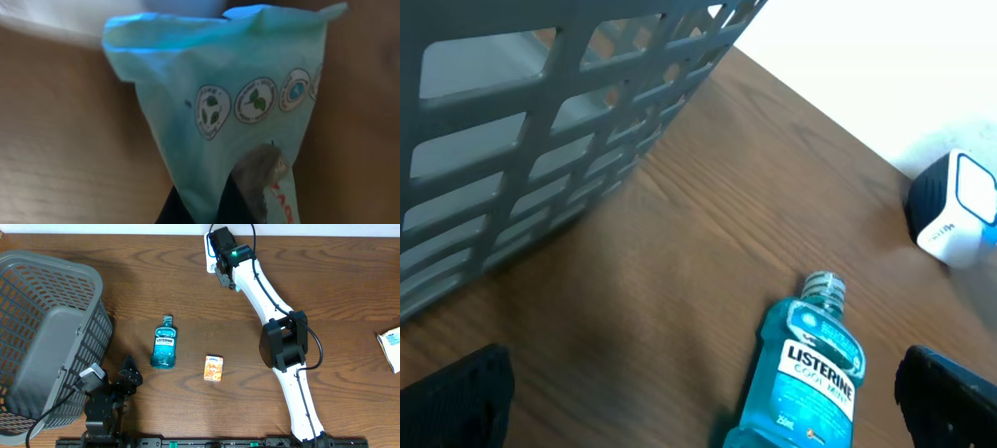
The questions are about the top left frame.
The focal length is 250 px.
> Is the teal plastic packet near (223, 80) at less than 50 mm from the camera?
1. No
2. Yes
1
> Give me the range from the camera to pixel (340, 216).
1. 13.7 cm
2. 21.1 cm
2
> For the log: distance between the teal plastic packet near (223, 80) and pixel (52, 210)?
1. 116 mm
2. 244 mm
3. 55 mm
1
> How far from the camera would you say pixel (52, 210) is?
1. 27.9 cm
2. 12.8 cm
2
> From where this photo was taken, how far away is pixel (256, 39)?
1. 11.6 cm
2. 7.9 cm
2
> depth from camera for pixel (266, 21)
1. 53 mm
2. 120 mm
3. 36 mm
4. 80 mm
4
